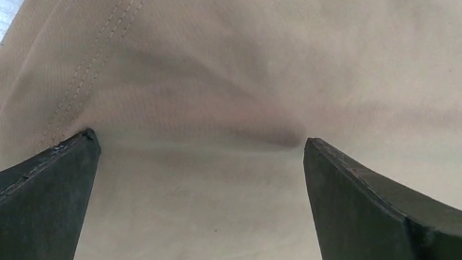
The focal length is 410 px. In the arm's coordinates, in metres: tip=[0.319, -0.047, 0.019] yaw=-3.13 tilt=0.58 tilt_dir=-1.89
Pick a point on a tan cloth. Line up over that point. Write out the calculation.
Tan cloth: at (359, 7)
Going straight down, the gripper lands at: (192, 132)
Gap right in the image ≈ 0.064 m
Gap up in the image ≈ 0.047 m
Image right, in the arm's axes = (cos(yaw), sin(yaw)) = (cos(-3.13), sin(-3.13)) = (-1.000, -0.012)
Image up, in the arm's axes = (-sin(yaw), cos(yaw)) = (0.012, -1.000)
Move = gap right × image right + gap up × image up = 0.064 × (-1.000, -0.012) + 0.047 × (0.012, -1.000) = (-0.063, -0.048) m
New position = tip + move = (0.319, -0.047) + (-0.063, -0.048) = (0.256, -0.095) m
Distance to move = √((-0.063)² + (-0.048)²) = 0.079 m
Lined up before moving (within 0.02 m)? 0.079 ≥ 0.02, so no
